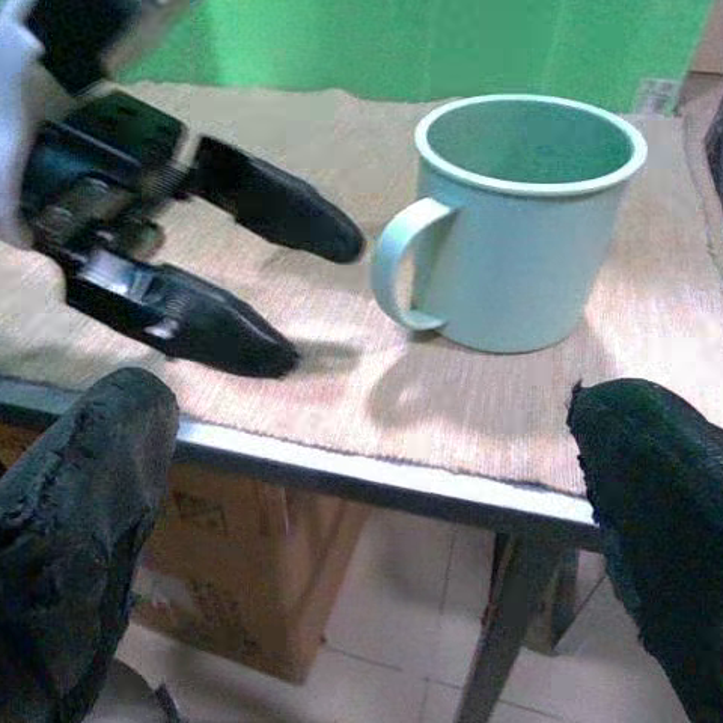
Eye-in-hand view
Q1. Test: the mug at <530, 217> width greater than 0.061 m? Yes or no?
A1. yes

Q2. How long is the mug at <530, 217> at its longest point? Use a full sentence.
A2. The longest visible dimension of the mug at <530, 217> is 0.108 m.

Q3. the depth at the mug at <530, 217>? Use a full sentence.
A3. In this image, the depth of the mug at <530, 217> is roughly 0.213 m.

